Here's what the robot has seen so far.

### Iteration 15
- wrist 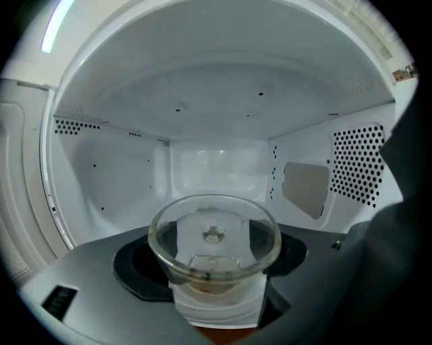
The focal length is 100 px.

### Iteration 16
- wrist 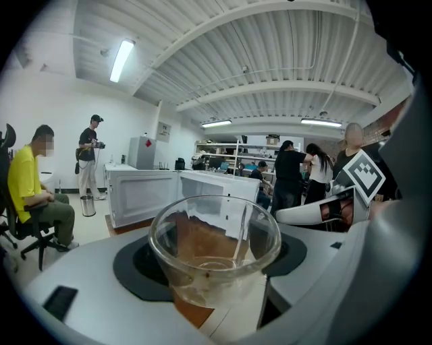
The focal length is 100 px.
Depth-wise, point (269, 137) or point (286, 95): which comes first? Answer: Point (286, 95)
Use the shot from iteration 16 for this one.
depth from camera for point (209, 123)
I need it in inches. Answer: 139.3 in
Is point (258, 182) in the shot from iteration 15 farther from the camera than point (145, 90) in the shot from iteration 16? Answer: No
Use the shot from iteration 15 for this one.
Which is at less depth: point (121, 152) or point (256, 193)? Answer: Point (121, 152)
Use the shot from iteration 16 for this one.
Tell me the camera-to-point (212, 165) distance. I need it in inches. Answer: 145.7 in
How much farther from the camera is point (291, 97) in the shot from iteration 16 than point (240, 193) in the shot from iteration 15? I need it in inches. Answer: 63.4 in
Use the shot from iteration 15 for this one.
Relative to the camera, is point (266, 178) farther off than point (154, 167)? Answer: Yes
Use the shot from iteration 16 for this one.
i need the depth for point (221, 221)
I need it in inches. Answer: 4.2 in
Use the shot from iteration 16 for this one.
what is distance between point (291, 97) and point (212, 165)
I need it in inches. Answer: 125.3 in
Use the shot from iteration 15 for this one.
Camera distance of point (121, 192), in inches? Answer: 5.5 in
